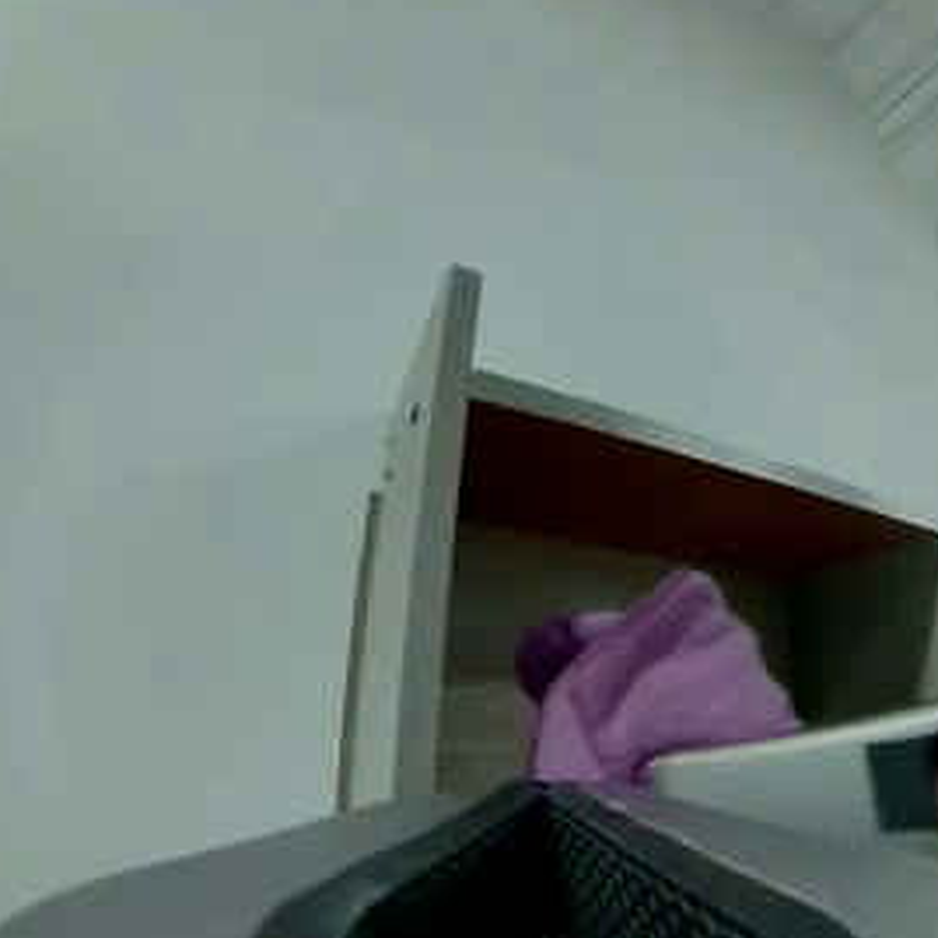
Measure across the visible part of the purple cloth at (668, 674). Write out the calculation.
True size ≈ 7.0 cm
Edge pixels: (538, 719), (756, 644)
Apparent size = sqrt((756 - 538)^2 + (719 - 644)^2) = 231 px
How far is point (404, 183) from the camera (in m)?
0.356
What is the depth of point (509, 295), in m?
0.364
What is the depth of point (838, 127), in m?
0.849
